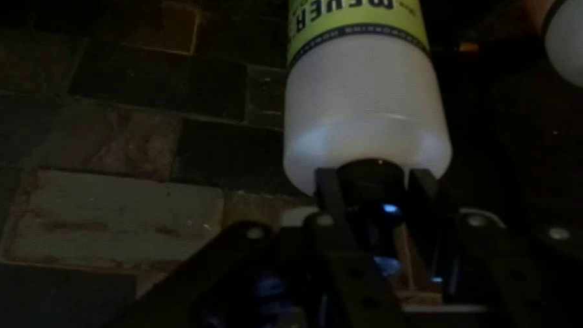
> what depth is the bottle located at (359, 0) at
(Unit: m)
The depth at the bottle located at (359, 0) is 0.180 m.
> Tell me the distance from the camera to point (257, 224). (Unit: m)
The distance between the lens and point (257, 224) is 0.122 m.
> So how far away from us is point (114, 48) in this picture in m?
Along the camera's viewing axis, point (114, 48) is 0.292 m out.
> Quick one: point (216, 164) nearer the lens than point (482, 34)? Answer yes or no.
Yes.
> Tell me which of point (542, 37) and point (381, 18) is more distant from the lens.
As for point (542, 37) and point (381, 18), the farther away is point (542, 37).
